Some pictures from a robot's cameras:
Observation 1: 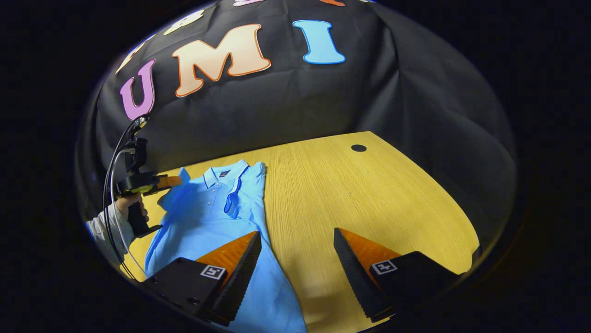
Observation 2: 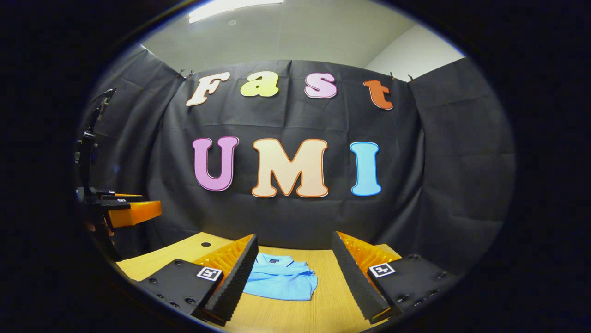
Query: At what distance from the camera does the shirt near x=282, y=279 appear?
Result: 40.6 cm
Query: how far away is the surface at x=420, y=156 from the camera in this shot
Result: 68.8 cm
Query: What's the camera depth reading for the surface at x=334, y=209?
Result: 66.0 cm
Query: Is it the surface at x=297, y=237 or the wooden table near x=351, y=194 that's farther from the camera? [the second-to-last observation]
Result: the wooden table near x=351, y=194
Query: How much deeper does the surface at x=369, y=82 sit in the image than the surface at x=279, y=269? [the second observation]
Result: 32.0 cm
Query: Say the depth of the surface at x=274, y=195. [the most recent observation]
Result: 67.0 cm
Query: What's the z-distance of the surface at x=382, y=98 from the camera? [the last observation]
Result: 76.7 cm
